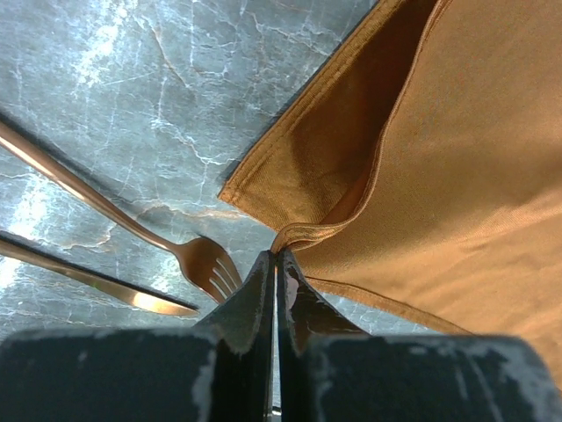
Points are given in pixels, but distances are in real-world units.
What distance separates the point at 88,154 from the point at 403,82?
0.444 ft

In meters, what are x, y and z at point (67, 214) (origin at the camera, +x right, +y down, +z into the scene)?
(-0.100, 0.002, 0.177)

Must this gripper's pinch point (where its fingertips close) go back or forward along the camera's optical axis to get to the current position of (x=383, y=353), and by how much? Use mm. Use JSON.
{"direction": "back", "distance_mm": 117}

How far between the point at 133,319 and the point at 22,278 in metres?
0.064

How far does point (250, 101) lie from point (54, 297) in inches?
6.16

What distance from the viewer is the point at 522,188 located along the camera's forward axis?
19.5 cm

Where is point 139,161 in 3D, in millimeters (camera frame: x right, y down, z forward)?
(-62, -22, 165)

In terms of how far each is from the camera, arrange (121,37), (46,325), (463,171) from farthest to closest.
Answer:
(46,325) → (463,171) → (121,37)

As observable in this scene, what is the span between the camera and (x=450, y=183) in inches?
7.40

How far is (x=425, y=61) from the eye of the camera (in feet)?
0.499

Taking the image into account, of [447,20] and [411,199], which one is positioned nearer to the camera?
[447,20]

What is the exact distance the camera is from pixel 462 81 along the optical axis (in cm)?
16.0

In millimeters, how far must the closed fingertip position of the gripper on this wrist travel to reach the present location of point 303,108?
63

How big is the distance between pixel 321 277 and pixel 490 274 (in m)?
0.110

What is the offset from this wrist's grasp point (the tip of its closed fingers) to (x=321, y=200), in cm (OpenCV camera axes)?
(2.2, -2.5, 3.8)

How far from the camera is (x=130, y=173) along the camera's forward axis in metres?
0.168

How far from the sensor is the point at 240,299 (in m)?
0.096

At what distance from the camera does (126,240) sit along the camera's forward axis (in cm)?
19.1

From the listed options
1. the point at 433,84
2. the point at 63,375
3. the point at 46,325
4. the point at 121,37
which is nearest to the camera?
the point at 63,375

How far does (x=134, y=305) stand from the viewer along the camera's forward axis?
0.218m

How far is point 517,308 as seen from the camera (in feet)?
0.848

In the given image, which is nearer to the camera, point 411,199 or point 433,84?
point 433,84

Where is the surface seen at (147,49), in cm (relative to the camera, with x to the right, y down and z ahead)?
(-4.9, -5.9, 13.8)

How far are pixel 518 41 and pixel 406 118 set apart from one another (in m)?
0.052

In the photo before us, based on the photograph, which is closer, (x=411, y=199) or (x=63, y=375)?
(x=63, y=375)

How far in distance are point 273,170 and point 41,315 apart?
16.2cm

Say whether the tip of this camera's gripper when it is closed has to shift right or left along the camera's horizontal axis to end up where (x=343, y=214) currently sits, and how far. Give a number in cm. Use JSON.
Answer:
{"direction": "right", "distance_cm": 3.3}
